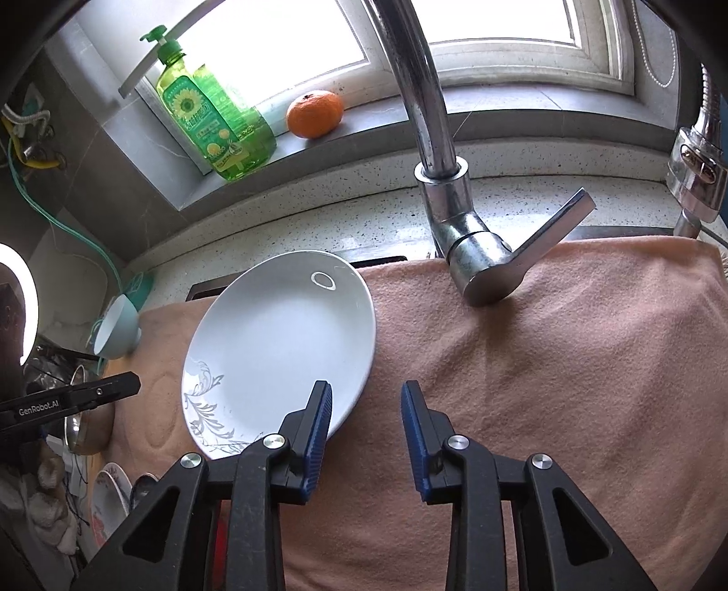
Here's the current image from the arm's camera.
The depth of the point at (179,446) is 8 in.
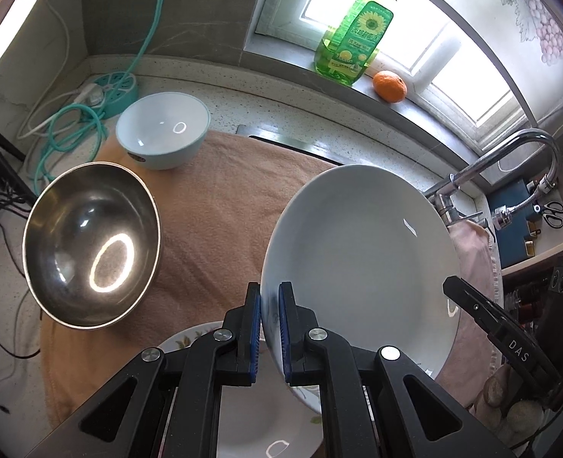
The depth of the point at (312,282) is 6 in.
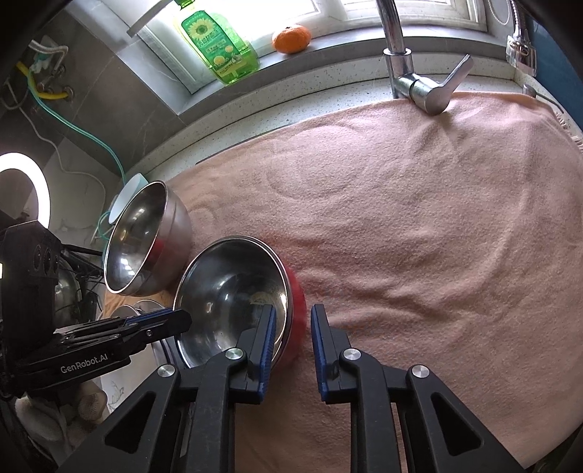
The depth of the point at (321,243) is 7 in.
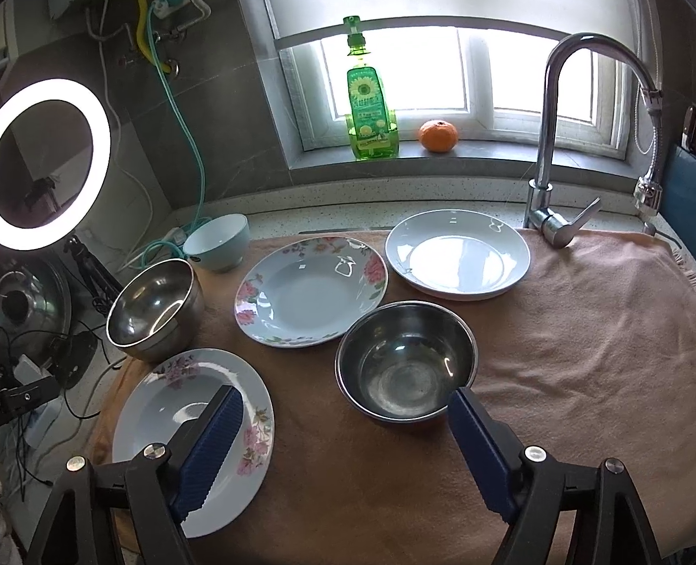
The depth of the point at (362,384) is 10 in.
